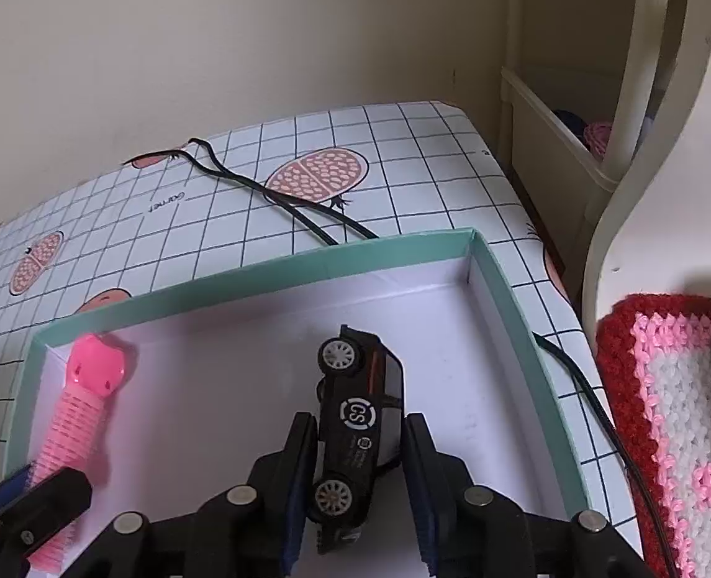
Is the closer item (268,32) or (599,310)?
(599,310)

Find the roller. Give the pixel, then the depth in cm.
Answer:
[81, 414], 12.6 cm

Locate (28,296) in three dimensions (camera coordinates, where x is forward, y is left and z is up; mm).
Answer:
(223, 261, 1)

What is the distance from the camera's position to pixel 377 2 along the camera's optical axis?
28.7 cm

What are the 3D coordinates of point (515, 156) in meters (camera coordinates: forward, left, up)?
(0.384, -0.177, 0.151)

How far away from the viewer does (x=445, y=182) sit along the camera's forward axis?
228mm

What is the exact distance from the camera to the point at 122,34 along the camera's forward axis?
26.9cm

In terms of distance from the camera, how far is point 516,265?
0.594 feet

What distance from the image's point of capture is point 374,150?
0.26 meters

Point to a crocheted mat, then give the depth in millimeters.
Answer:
(677, 414), 125 millimeters

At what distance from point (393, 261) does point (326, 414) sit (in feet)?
0.26

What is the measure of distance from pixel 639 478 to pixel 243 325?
0.18m

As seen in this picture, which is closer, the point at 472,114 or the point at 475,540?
the point at 475,540

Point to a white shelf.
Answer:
[658, 104]

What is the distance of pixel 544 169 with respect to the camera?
0.981ft

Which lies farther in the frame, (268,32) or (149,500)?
(268,32)

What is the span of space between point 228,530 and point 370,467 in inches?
1.75

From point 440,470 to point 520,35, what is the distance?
0.39 meters

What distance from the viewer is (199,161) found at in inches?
11.28

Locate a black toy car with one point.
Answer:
(357, 383)

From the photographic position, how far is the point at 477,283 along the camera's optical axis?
15.7cm
